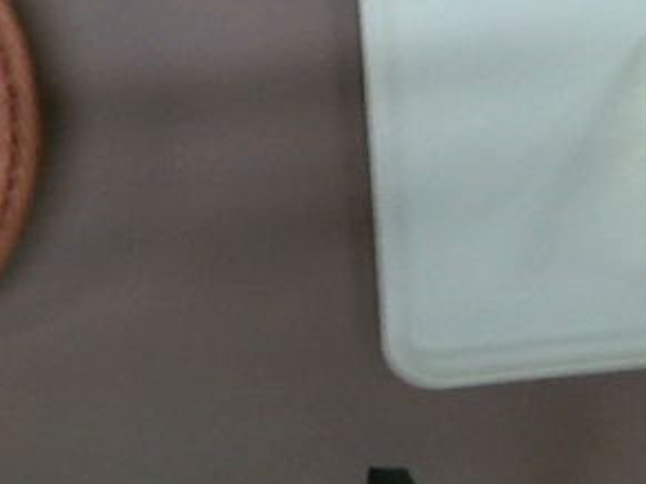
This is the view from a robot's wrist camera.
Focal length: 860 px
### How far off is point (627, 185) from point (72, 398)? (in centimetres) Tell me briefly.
The distance from point (72, 398) to point (627, 185) is 34.3 centimetres.

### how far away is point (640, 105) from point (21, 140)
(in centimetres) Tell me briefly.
Measured point to point, point (21, 140) and point (640, 105) are 32.5 centimetres apart.

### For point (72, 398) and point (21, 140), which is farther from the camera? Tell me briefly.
Of point (72, 398) and point (21, 140), the more distant from the viewpoint is point (72, 398).

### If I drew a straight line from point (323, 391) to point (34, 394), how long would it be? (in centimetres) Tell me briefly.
Straight-line distance, point (323, 391) to point (34, 394): 17.6 centimetres.

